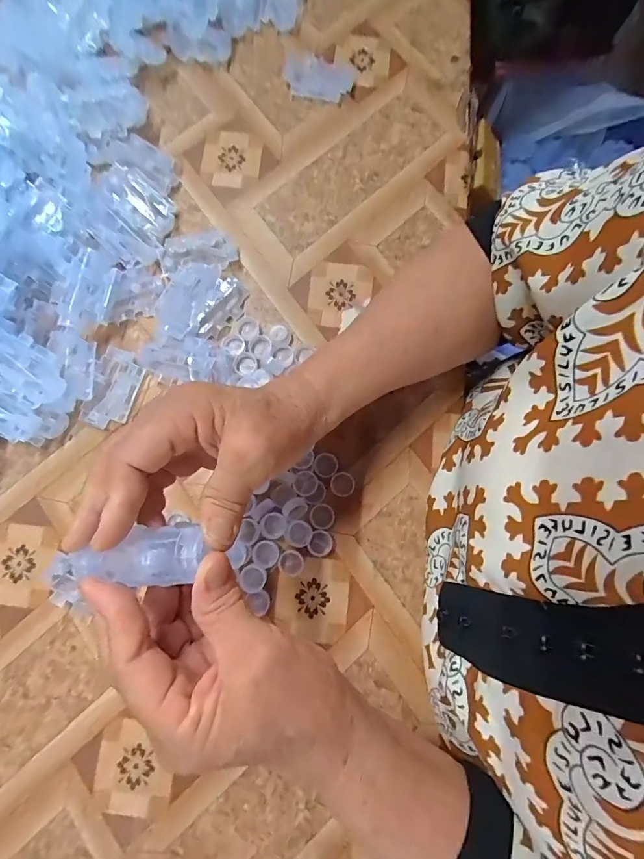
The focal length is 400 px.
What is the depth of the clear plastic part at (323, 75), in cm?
40.7
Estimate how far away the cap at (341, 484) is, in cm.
33.1
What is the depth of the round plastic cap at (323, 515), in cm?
32.6
